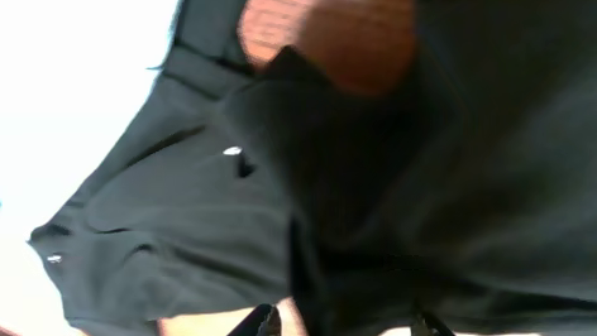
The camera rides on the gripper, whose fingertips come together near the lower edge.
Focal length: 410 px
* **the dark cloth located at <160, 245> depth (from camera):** 10 in
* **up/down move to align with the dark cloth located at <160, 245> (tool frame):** down 3 in
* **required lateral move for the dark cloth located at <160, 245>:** left
